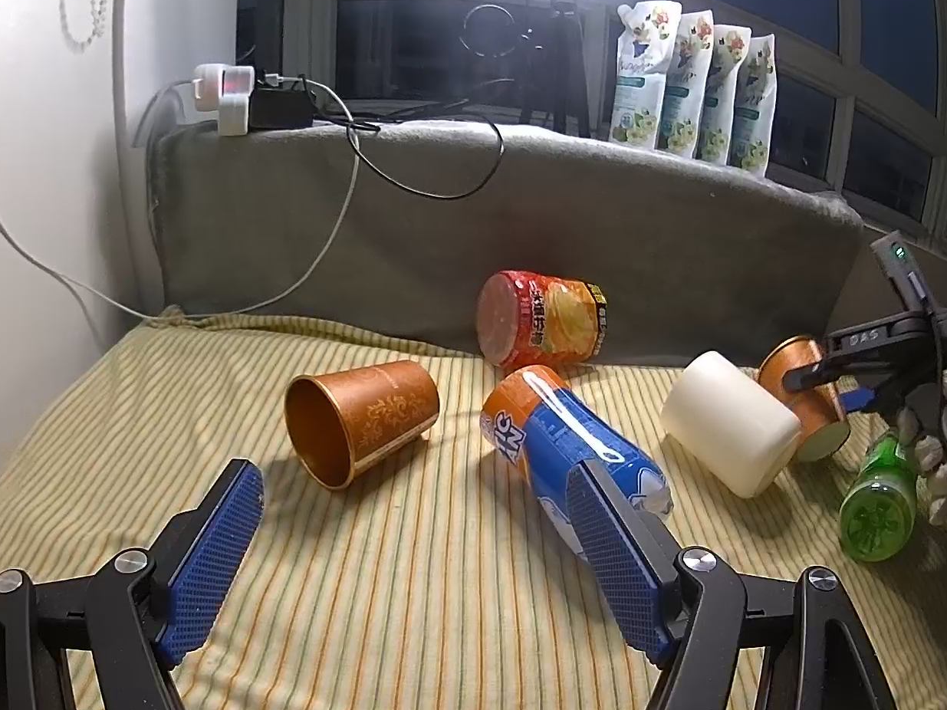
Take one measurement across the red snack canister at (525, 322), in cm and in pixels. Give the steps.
True size ≈ 11.8 cm
Endpoints: (475, 322), (606, 322)
Size in the image = 606 − 475 = 131 px
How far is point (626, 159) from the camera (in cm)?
39.6
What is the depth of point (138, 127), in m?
0.442
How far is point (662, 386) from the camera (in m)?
0.396
